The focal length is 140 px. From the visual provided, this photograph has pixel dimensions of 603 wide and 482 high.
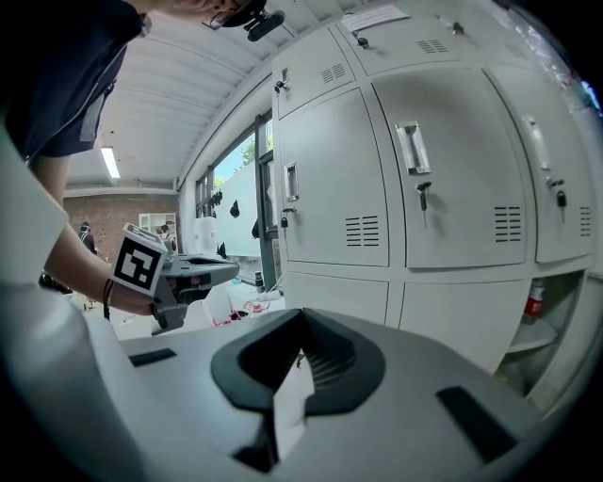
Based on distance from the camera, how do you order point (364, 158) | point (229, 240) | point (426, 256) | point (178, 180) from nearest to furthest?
point (426, 256), point (364, 158), point (229, 240), point (178, 180)

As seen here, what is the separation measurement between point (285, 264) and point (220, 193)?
2506 millimetres

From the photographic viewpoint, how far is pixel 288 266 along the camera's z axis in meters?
0.405

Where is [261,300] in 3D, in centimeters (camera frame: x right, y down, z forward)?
(-42.6, 63.8, 135.0)

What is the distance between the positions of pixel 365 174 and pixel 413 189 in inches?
3.83

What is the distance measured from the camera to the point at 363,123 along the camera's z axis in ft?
0.796

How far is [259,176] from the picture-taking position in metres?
1.480

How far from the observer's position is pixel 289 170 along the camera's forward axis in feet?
1.214

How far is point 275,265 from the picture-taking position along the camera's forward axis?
157.9 cm

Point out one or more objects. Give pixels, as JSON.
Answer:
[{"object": "red bottle", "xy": [534, 304]}]

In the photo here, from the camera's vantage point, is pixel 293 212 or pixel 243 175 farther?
pixel 243 175

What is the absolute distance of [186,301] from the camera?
182 mm

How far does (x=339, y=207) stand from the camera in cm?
30.0

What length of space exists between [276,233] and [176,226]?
375.0 cm

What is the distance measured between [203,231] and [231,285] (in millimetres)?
864

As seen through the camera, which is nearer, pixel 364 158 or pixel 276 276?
pixel 364 158

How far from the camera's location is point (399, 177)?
22.2cm

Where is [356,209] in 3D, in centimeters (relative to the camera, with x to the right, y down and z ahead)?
(11.0, -6.0, 27.9)
